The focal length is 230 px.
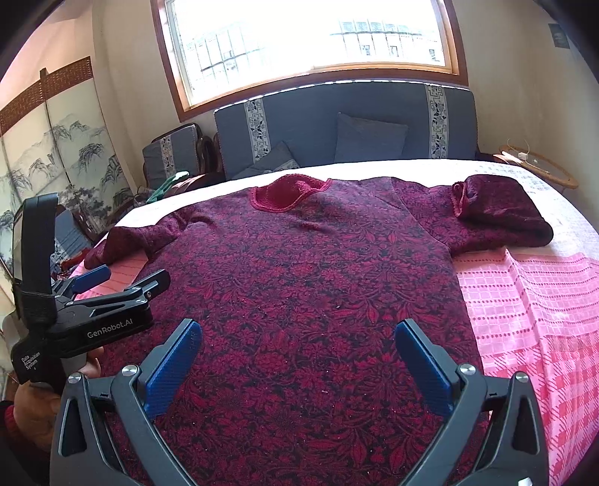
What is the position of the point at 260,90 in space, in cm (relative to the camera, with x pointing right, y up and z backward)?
(-23.9, 104.1, -117.4)

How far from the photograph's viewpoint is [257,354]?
6.79 inches

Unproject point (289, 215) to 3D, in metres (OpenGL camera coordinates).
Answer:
(-0.014, 0.058, -0.341)

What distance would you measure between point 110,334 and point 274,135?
1314mm

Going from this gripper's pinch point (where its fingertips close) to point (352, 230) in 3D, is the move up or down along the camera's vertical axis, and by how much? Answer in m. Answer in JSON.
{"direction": "up", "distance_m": 0.067}

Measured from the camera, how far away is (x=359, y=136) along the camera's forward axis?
39.65 inches

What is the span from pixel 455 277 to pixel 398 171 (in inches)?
12.78

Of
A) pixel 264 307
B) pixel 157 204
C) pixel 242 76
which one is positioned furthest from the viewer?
pixel 242 76

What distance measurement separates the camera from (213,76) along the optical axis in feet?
4.308

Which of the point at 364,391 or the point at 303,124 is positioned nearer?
the point at 364,391

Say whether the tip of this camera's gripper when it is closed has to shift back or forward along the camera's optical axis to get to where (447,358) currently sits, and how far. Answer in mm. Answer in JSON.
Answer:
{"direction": "back", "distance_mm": 61}

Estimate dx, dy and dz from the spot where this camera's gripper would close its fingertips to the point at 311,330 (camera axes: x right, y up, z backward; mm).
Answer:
(10, -25, -54)

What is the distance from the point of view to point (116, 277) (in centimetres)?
34.0

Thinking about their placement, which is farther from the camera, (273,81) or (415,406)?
(273,81)

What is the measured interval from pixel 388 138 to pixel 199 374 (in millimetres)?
1179

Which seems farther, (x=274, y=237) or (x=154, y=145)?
(x=154, y=145)

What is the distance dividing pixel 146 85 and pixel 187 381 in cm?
209.8

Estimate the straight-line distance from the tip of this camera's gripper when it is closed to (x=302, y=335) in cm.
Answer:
5.9

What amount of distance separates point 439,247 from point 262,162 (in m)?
1.225

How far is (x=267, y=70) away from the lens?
126.4 centimetres

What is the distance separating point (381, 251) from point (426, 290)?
0.072 m

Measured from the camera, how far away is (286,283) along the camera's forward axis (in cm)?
23.2

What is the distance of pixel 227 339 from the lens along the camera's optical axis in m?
0.187

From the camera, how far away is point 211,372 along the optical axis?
16.2 cm

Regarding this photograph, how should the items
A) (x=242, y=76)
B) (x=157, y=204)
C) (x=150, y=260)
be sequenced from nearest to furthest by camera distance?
(x=150, y=260)
(x=157, y=204)
(x=242, y=76)

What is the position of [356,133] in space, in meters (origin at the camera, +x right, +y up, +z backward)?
(0.286, 0.600, -1.005)

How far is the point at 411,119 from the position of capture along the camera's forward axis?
94.7 centimetres
